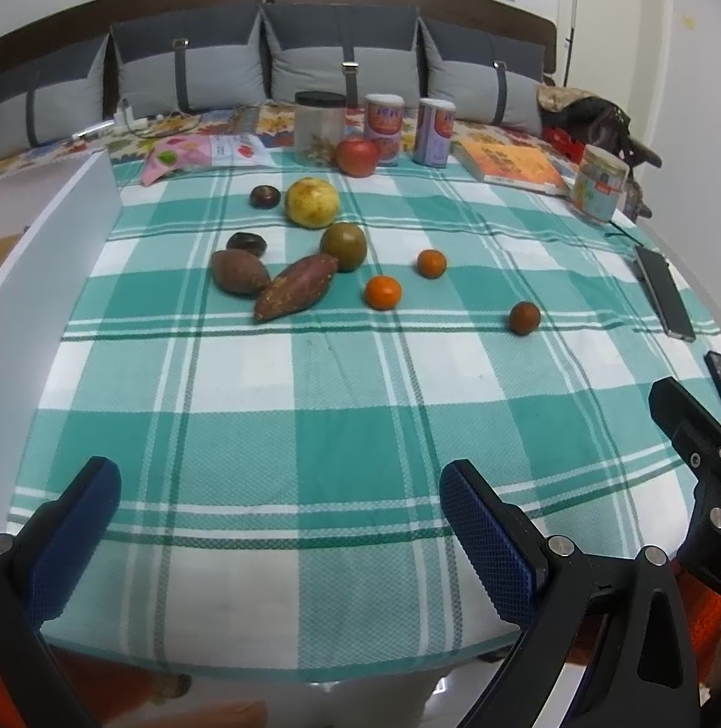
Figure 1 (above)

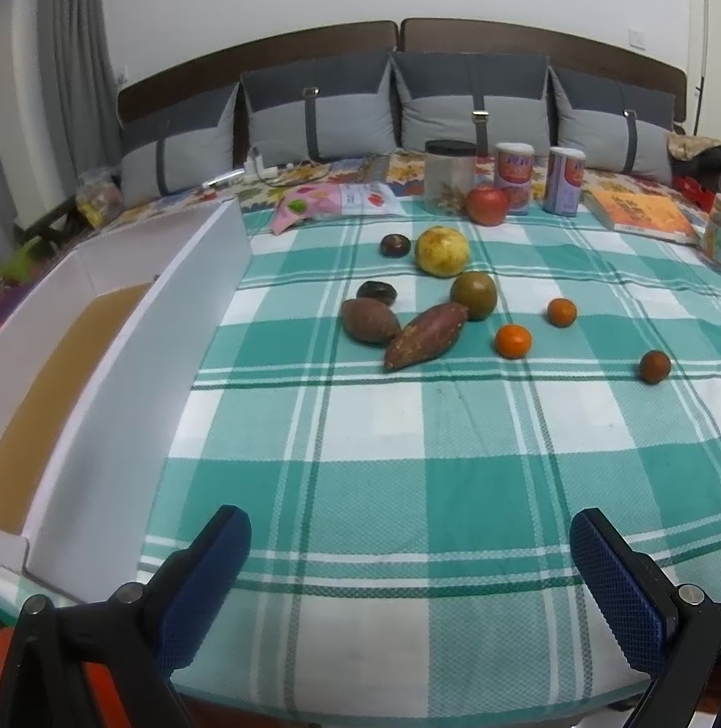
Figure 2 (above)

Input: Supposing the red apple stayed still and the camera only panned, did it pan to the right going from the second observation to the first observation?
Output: Yes
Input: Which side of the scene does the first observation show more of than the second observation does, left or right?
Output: Right
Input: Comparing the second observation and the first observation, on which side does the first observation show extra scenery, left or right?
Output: Right
